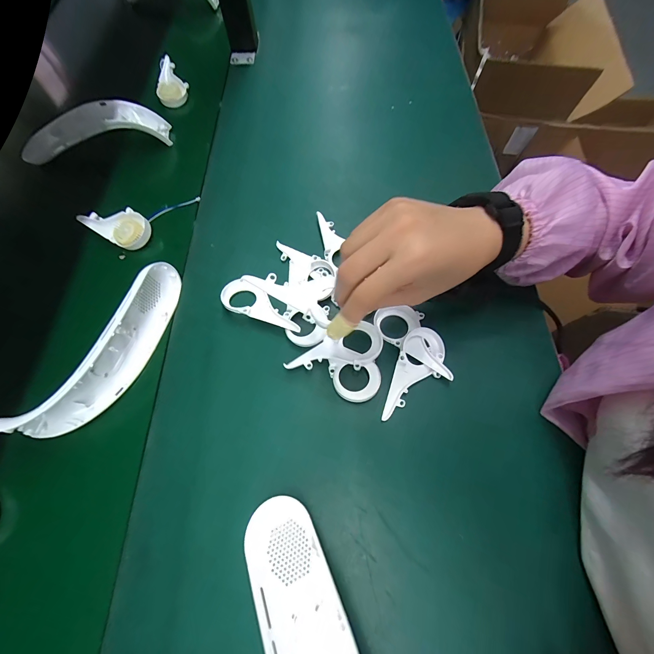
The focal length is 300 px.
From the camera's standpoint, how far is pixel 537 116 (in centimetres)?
61.8

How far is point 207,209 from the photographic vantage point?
1.269 feet

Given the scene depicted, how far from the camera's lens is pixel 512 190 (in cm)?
25.9

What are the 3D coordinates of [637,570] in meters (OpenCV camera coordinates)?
(0.193, 0.151, 0.187)

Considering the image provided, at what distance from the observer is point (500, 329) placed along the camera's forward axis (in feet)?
1.02

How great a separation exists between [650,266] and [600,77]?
0.54 metres

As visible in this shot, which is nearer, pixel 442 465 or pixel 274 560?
pixel 274 560

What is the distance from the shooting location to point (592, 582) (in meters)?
0.22

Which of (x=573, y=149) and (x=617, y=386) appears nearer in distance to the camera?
(x=617, y=386)

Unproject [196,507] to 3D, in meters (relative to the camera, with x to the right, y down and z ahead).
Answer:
(-0.106, 0.147, 0.245)

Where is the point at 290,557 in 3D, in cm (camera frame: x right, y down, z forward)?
(-2.8, 17.5, 22.8)

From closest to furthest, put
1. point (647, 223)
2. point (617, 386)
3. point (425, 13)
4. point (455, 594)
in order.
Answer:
point (617, 386) → point (455, 594) → point (647, 223) → point (425, 13)

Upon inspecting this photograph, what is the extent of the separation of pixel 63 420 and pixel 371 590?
30.3cm

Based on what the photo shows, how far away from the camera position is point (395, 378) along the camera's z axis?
0.926ft

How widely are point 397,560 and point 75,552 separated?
293mm

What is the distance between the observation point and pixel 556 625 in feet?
0.71

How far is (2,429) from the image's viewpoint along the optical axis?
24.7 centimetres

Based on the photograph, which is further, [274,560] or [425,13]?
[425,13]

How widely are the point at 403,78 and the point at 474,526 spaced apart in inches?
27.42

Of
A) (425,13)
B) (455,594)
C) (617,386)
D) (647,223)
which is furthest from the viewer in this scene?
(425,13)

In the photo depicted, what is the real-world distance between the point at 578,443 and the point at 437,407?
121 millimetres

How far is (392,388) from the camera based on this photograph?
28.1cm

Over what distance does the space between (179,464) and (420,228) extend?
0.872 ft
